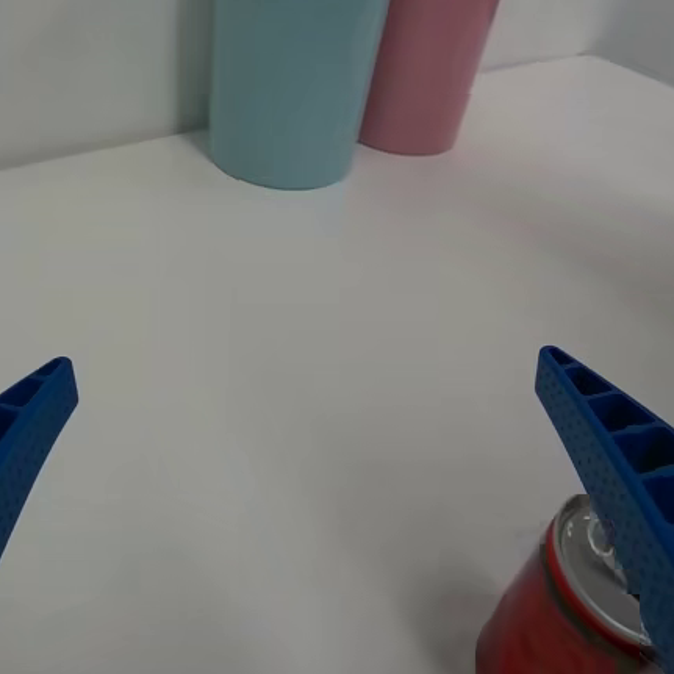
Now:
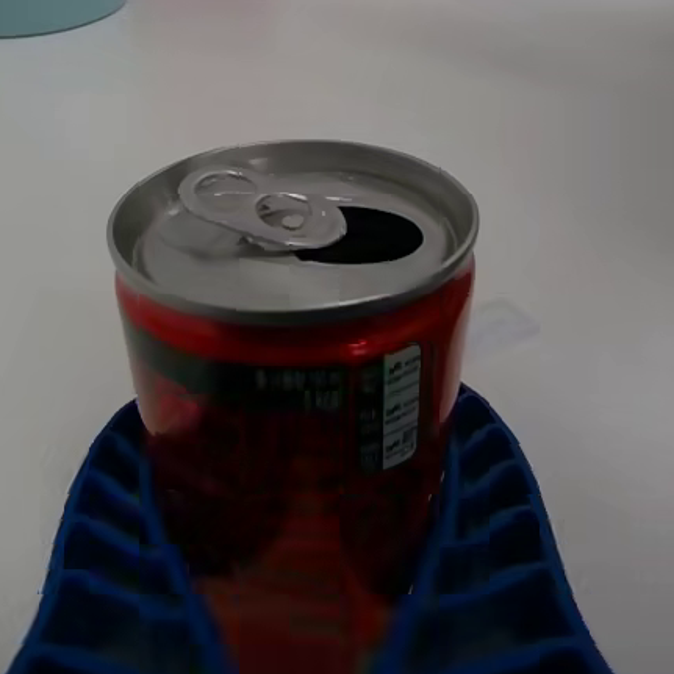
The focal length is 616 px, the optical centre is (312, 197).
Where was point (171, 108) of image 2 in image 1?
[405, 291]
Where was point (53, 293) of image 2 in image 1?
[359, 440]
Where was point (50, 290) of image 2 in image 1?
[356, 437]
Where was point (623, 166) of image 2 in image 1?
out of view
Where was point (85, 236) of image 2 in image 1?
[368, 398]
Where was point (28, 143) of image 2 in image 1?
[314, 303]
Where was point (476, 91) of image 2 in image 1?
[628, 322]
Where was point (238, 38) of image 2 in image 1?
[444, 225]
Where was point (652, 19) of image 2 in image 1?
out of view
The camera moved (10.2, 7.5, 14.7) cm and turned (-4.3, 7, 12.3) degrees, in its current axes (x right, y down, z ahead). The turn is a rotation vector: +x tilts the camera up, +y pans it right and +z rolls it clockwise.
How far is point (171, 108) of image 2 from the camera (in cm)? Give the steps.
Match in image 1: (405, 291)
Lens distortion: small
With the camera's turn undone = (405, 291) rotated by (4.3, -7, -12.3) degrees = (342, 230)
Disparity in x = 342 − 171 = 171 px
Pixels from centre = 342 − 312 = 30 px
Depth = (focal length × move right − pixels from centre × move ahead) / disparity = (616 × 10.2 − 30 × 14.7) / 171 = (6283.2 − 441) / 171 = 5842.2 / 171 = 34.2 cm
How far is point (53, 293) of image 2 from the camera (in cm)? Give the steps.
Match in image 1: (359, 440)
Lens distortion: small
With the camera's turn undone = (359, 440) rotated by (4.3, -7, -12.3) degrees = (328, 380)
Disparity in x = 328 − 53 = 275 px
Pixels from centre = 328 − 312 = 16 px
Depth = (focal length × move right − pixels from centre × move ahead) / disparity = (616 × 10.2 − 16 × 14.7) / 275 = (6283.2 − 235.2) / 275 = 6048 / 275 = 22.0 cm
